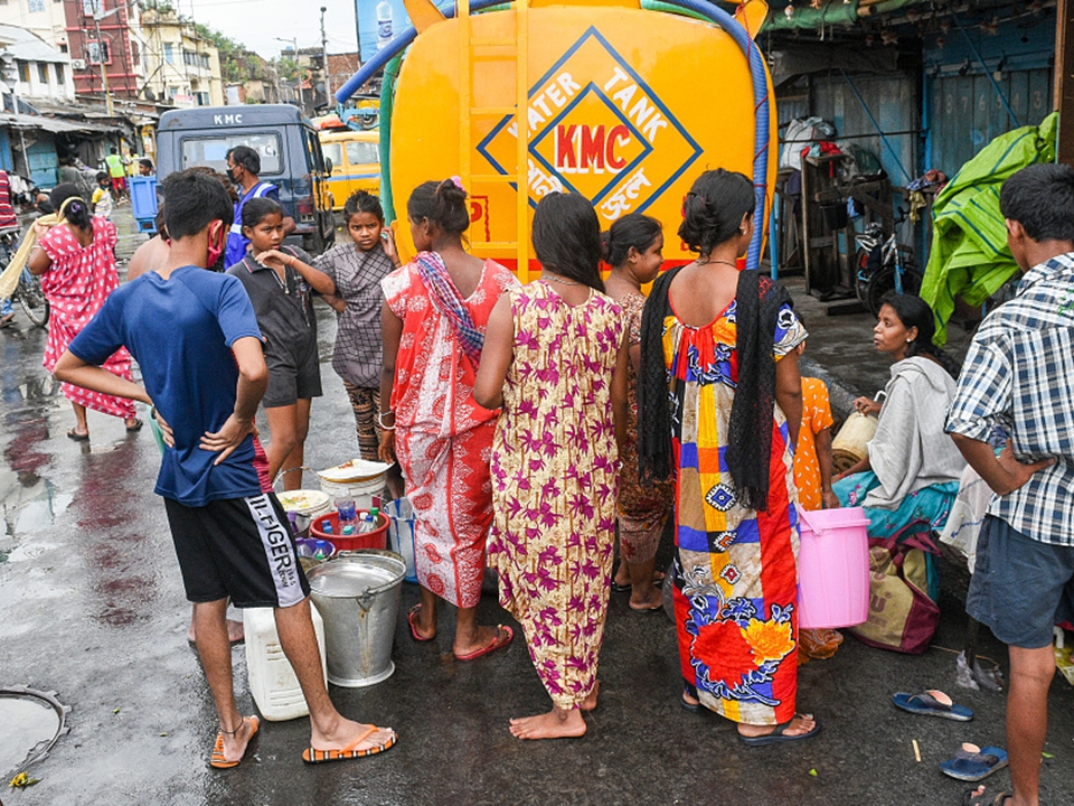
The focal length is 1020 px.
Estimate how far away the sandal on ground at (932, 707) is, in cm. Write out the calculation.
Endpoints: (891, 697), (972, 711)
Actual size ≈ 27.3 cm
Size in pixels = sqrt((972 - 891)^2 + (711 - 697)^2) = 82 px
Depth = focal length * actual size / size in pixels = 1020 * 27.3 / 82 = 339.6 cm
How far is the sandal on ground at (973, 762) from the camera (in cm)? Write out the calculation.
Endpoints: (939, 767), (1007, 754)
Actual size ≈ 21.1 cm
Size in pixels = sqrt((1007 - 939)^2 + (767 - 754)^2) = 69 px
Depth = focal length * actual size / size in pixels = 1020 * 21.1 / 69 = 311.9 cm
